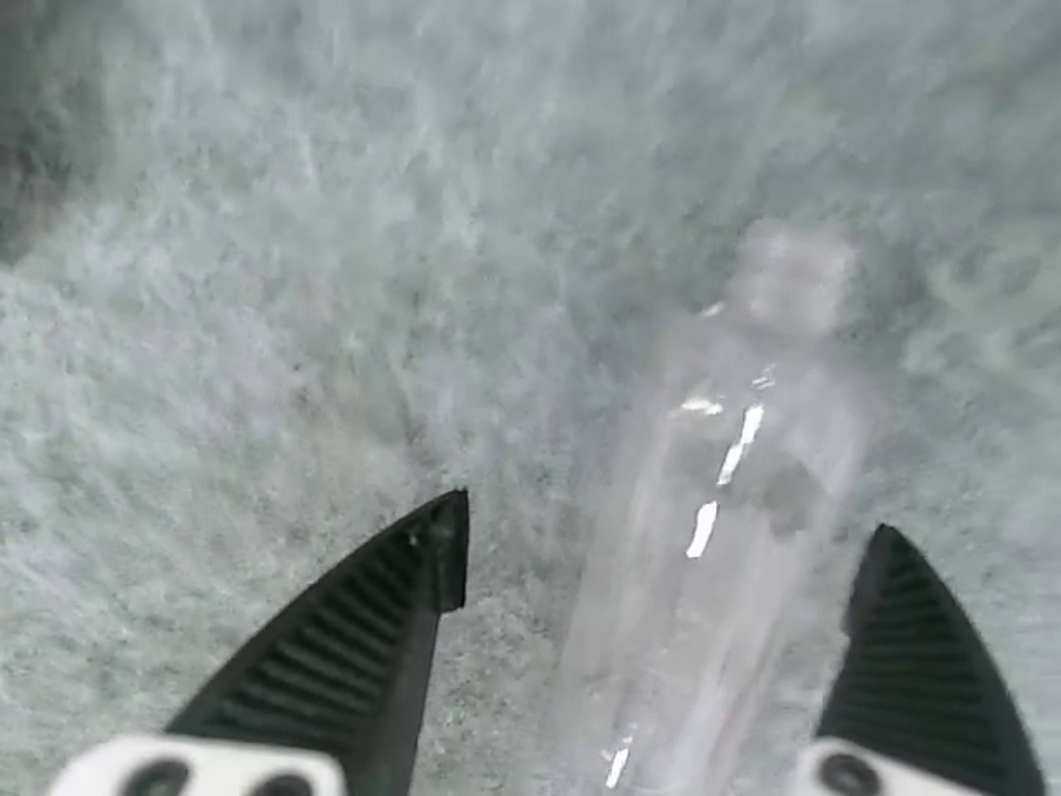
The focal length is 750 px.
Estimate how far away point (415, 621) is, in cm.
10.4
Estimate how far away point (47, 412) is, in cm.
16.1
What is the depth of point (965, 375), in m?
0.154
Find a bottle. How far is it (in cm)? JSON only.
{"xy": [717, 518], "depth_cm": 16.9}
